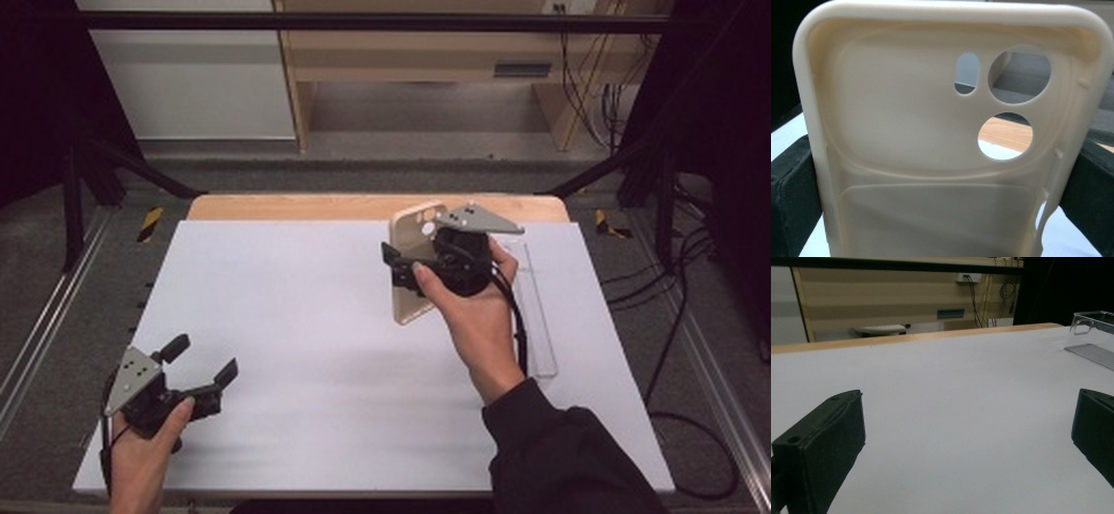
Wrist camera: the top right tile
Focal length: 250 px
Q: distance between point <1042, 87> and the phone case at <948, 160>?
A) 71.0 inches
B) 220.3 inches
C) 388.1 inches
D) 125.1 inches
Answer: A)
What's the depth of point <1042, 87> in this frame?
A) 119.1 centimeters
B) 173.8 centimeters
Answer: B)
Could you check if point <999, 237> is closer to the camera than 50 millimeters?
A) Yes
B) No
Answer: B)
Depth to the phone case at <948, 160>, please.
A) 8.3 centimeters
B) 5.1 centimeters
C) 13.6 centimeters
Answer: A)
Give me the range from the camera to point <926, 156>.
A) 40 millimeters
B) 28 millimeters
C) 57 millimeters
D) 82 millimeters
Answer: D)
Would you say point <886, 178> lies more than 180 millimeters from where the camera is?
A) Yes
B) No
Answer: B)
